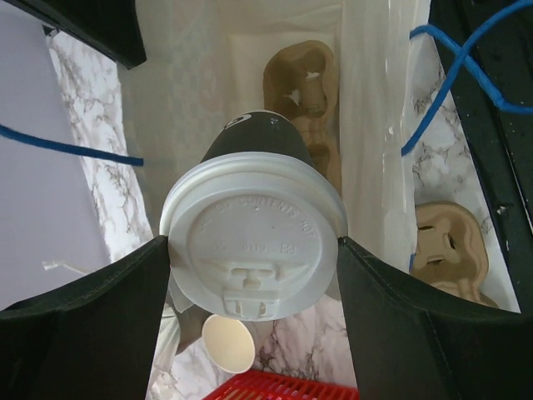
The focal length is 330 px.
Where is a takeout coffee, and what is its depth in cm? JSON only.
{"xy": [255, 246], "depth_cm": 13.8}
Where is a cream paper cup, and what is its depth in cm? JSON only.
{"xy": [229, 343], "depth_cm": 48.7}
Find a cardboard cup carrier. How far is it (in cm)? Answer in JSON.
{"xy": [304, 87], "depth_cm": 45.5}
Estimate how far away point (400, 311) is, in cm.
7.7
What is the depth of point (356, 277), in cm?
11.5
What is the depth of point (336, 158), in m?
0.41
